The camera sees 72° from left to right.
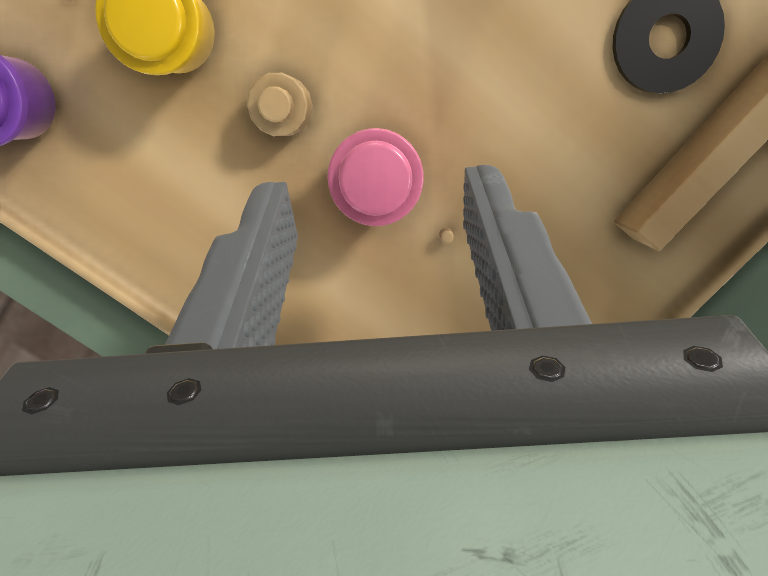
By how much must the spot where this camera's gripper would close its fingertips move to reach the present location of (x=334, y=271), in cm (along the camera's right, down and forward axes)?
(-1.9, 1.9, 5.6)

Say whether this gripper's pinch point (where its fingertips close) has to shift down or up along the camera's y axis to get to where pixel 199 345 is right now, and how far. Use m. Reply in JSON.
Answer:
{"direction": "down", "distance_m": 0.037}

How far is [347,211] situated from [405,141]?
31 mm

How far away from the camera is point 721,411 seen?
6.4cm

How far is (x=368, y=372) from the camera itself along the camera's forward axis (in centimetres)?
7.4

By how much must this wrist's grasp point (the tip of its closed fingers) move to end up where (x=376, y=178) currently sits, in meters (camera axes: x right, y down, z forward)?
(-0.001, -0.011, 0.017)

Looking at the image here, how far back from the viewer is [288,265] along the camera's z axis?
14.8 cm

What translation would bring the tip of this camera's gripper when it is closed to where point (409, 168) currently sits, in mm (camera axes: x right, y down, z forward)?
(11, -15, 17)

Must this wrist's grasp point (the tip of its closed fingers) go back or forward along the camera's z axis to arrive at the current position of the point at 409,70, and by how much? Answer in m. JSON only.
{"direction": "forward", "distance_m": 0.033}

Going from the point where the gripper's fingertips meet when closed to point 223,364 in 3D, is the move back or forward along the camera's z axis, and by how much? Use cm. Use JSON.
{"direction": "back", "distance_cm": 8.4}

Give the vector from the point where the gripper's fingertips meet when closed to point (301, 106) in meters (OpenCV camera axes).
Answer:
(-0.028, -0.039, 0.026)

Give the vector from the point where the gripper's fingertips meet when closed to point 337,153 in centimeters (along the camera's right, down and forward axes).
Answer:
(-1.4, -2.0, 1.8)

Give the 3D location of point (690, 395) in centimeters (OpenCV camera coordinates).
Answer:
(3.9, 1.4, 6.6)

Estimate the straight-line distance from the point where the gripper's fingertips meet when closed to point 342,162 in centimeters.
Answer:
2.7

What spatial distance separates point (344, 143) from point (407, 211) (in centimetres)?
3.2

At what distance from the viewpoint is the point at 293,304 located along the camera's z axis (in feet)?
0.731

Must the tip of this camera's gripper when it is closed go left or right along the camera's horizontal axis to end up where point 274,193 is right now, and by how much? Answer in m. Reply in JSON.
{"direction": "left", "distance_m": 0.029}

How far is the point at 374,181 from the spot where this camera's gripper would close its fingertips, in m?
0.020

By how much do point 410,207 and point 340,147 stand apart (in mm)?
32

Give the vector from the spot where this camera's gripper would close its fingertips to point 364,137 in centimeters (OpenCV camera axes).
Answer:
(-0.5, -2.5, 1.7)
